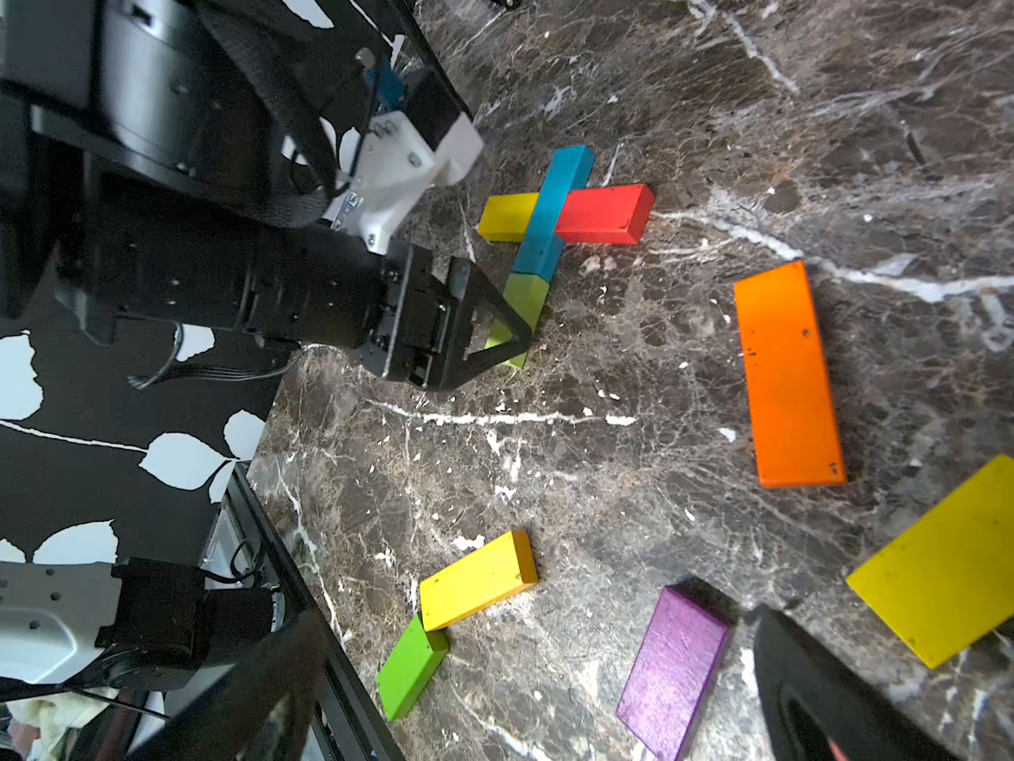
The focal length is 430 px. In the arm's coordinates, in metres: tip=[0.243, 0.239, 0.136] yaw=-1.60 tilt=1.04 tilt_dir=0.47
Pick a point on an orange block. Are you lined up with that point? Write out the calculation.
Orange block: pixel (787, 376)
Spot straight below the gripper: (707, 612)
Error right in the picture ~ 0.047 m
Error up in the picture ~ 0.084 m
Picture right, in the arm's axes = (cos(yaw), sin(yaw)) = (cos(-1.60), sin(-1.60)) = (-0.029, -1.000)
Picture up, in the arm's axes = (-sin(yaw), cos(yaw)) = (1.000, -0.029)
Move = error right * picture right + error up * picture up = 0.047 * (-0.029, -1.000) + 0.084 * (1.000, -0.029) = (0.083, -0.049) m
Goal = tip + move = (0.243, 0.239) + (0.083, -0.049) = (0.326, 0.190) m
Length of the move = sqrt(0.083**2 + (-0.049)**2) = 0.096 m
Lined up (within 0.02 m)? 0.096 >= 0.02, so no
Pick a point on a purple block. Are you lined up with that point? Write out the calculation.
Purple block: pixel (674, 668)
Spot straight below the gripper: (707, 612)
Error right in the picture ~ -0.016 m
Error up in the picture ~ -0.020 m
Picture right, in the arm's axes = (cos(yaw), sin(yaw)) = (cos(-1.60), sin(-1.60)) = (-0.029, -1.000)
Picture up, in the arm's axes = (-sin(yaw), cos(yaw)) = (1.000, -0.029)
Move = error right * picture right + error up * picture up = -0.016 * (-0.029, -1.000) + (-0.020) * (1.000, -0.029) = (-0.020, 0.017) m
Goal = tip + move = (0.243, 0.239) + (-0.020, 0.017) = (0.223, 0.256) m
Length of the move = sqrt((-0.020)**2 + 0.017**2) = 0.026 m
Lined up (within 0.02 m)? 0.026 >= 0.02, so no
